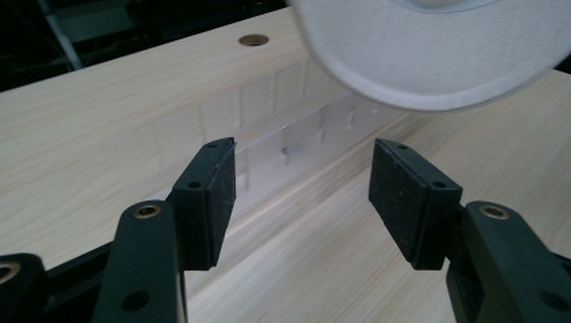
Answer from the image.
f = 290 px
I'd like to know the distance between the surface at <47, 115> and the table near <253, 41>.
30.0 centimetres
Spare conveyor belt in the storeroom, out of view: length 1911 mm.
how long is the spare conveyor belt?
1911 mm
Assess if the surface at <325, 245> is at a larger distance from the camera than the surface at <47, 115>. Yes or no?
no
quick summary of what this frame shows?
Two black gripper fingers are over a light wood-grain surface, with a clear ridged plastic item between them and a pale round object at the upper right.
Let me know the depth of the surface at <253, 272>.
20.2 centimetres
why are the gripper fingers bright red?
They aren't red, they're black.
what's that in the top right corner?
It's a pale, round, disc-like object with a smooth rim, only partly in view.
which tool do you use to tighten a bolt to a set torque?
A torque wrench
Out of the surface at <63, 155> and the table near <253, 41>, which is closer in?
the surface at <63, 155>
